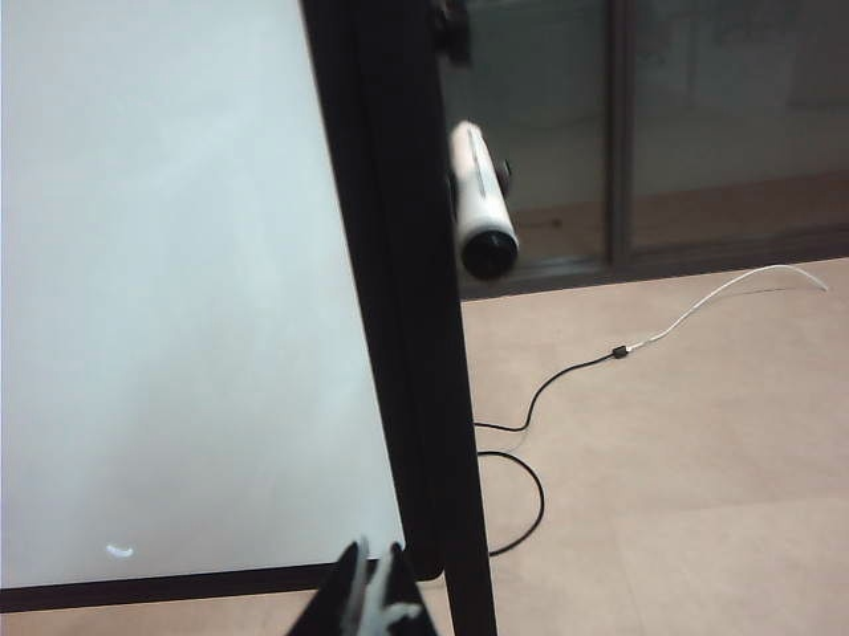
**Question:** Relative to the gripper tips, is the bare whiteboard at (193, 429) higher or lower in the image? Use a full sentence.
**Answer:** The bare whiteboard at (193, 429) is higher in the image.

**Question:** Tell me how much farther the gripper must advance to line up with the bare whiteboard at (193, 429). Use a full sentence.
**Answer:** To be level with the bare whiteboard at (193, 429), the gripper must still advance 119 millimeters.

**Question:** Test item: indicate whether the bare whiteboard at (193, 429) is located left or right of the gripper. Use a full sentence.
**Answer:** For alignment with the bare whiteboard at (193, 429), the direction of travel is left.

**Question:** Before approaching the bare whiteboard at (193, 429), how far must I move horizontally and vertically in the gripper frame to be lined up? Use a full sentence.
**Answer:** Aligning the claw with the bare whiteboard at (193, 429) in the end effector's frame takes 90 millimeters to the left and 84 millimeters down.

